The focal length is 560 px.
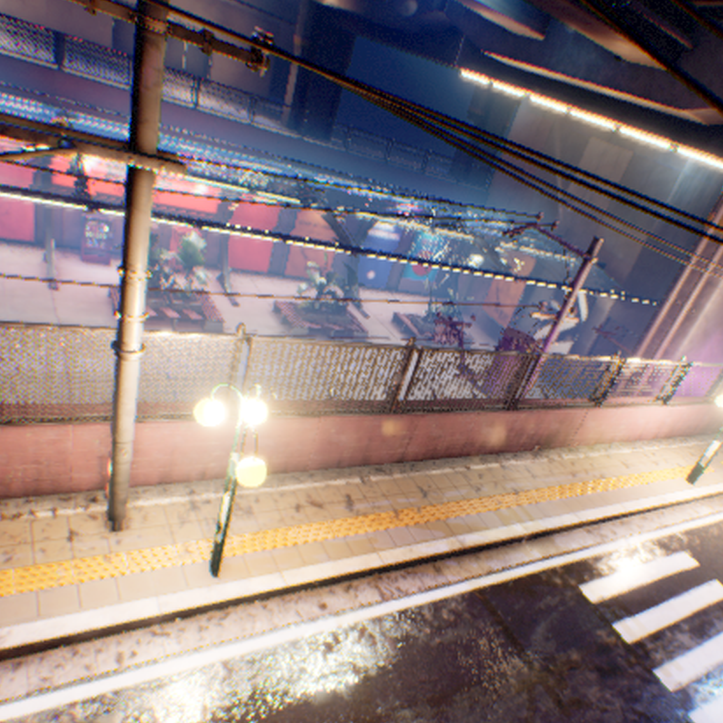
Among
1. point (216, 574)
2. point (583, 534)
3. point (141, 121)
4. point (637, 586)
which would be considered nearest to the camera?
point (141, 121)

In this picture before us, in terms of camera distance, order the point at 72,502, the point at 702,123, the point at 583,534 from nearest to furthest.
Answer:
1. the point at 72,502
2. the point at 583,534
3. the point at 702,123

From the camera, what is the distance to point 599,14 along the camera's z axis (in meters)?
2.81

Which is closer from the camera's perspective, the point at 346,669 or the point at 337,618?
the point at 346,669

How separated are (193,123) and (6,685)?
26.4 m

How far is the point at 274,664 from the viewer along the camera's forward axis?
5864mm

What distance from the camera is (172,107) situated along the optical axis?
27082 mm

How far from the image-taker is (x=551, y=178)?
3162 cm

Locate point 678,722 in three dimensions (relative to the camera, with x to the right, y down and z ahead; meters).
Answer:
(4.07, 4.64, 6.23)

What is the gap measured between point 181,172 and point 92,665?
461 cm

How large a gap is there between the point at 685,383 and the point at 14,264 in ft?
85.2

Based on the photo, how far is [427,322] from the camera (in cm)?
3145

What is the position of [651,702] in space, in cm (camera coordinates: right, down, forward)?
(379, 446, 641)

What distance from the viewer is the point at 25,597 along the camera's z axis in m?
5.76

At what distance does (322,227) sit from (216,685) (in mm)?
28805

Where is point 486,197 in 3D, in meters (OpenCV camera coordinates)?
(8.11, -10.08, 36.08)

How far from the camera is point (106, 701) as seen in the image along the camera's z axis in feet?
17.1

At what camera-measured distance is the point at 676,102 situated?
14.8 metres

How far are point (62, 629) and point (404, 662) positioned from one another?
11.6 ft

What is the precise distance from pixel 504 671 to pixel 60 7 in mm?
47666

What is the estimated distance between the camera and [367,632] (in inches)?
255

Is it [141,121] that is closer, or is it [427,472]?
[141,121]

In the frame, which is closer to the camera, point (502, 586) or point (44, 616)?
point (44, 616)
